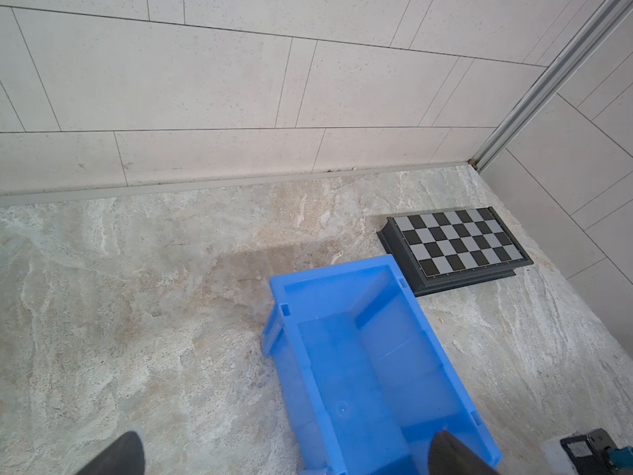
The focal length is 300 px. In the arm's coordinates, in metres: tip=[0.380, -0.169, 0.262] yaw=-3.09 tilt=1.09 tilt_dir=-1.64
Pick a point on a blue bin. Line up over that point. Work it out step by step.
Blue bin: pixel (372, 385)
Going straight down, the gripper lands at: (233, 469)
Gap right in the image: about 0.168 m
Gap up in the image: about 0.085 m
Image right, in the arm's axes = (cos(yaw), sin(yaw)) = (cos(-3.09), sin(-3.09)) = (-0.999, -0.052)
Image up, in the arm's axes = (-sin(yaw), cos(yaw)) = (0.052, -0.999)
Move = gap right * image right + gap up * image up = 0.168 * (-0.999, -0.052) + 0.085 * (0.052, -0.999) = (-0.163, -0.094) m
New position = tip + move = (0.380, -0.169) + (-0.163, -0.094) = (0.217, -0.263) m
Length of the move = sqrt((-0.163)^2 + (-0.094)^2) = 0.188 m
Lined up to begin with (within 0.02 m)? 0.188 >= 0.02, so no
